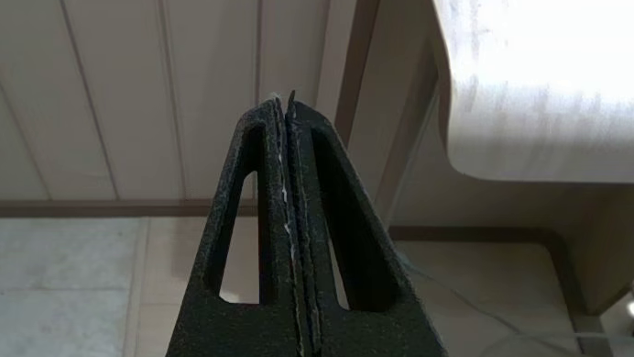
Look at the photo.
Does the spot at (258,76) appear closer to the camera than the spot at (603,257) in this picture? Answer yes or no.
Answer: Yes.
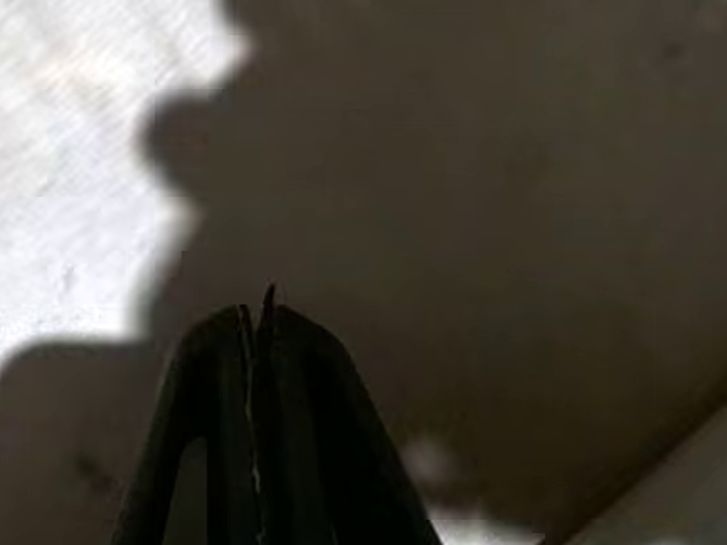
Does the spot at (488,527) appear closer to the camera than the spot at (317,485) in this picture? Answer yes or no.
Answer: No.
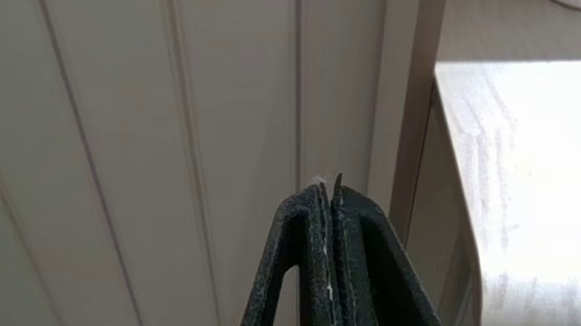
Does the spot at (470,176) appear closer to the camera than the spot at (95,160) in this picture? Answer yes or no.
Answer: Yes.
